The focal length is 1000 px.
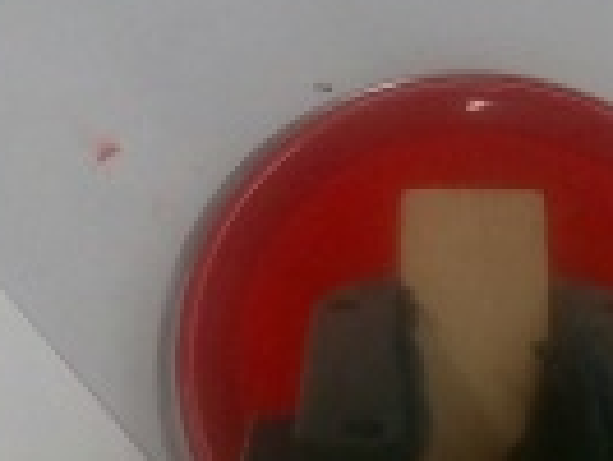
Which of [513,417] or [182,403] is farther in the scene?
[182,403]

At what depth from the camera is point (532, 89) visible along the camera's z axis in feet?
0.436

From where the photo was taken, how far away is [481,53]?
0.504ft

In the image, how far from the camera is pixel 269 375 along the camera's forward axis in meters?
0.121

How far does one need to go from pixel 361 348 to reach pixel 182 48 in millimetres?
79

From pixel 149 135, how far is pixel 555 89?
0.058 metres

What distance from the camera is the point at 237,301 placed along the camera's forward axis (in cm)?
12.4

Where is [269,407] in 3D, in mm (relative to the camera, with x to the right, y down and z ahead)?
(-4, 21, 119)

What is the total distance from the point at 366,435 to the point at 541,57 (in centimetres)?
9.2

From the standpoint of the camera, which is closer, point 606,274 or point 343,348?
point 343,348

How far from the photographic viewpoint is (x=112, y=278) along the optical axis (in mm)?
141

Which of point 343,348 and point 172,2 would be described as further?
point 172,2

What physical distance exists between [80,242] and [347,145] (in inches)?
1.59

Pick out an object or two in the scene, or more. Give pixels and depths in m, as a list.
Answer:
- dish [265, 269]: 0.126 m
- small tan block [477, 274]: 0.099 m

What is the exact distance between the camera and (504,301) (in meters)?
0.098

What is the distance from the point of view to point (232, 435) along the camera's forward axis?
0.117 meters

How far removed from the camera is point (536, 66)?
152 mm

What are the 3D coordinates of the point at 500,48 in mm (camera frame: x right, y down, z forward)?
(30, -27, 154)
